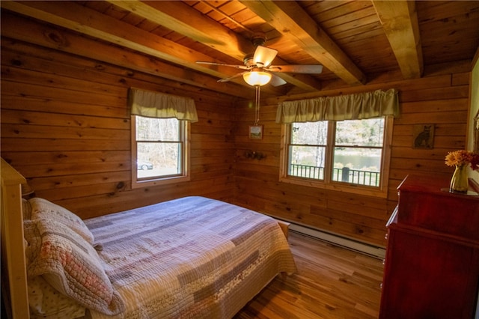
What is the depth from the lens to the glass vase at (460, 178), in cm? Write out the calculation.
Edge pixels: (459, 165), (459, 192)
Real size across the line of sight ≈ 16.6 cm
Apparent size = 192 - 165 = 27 px
Focal length ≈ 220 px
Distance = focal length × real size / apparent size = 220 × 16.6 / 27 = 135.3 cm
